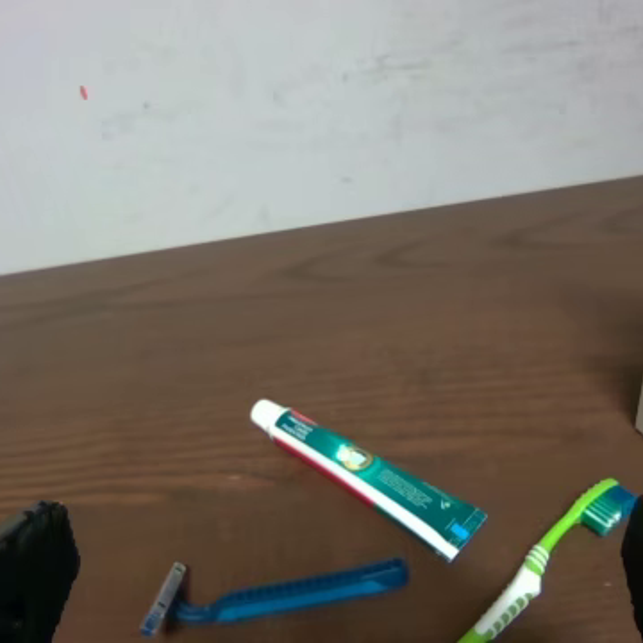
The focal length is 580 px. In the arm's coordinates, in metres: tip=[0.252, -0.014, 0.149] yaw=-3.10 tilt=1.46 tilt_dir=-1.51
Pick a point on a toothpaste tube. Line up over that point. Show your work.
Toothpaste tube: at (443, 520)
Spot straight below the gripper: below the picture
Error right in the picture ≈ 0.033 m
Error up in the picture ≈ 0.120 m
Picture right, in the arm's axes = (cos(yaw), sin(yaw)) = (cos(-3.10), sin(-3.10)) = (-0.999, -0.042)
Picture up, in the arm's axes = (-sin(yaw), cos(yaw)) = (0.042, -0.999)
Move = error right * picture right + error up * picture up = 0.033 * (-0.999, -0.042) + 0.120 * (0.042, -0.999) = (-0.028, -0.121) m
Target = tip + move = (0.252, -0.014) + (-0.028, -0.121) = (0.224, -0.135) m
Length of the move = sqrt((-0.028)^2 + (-0.121)^2) = 0.124 m
Lined up before the move (within 0.02 m)? 0.124 >= 0.02, so no
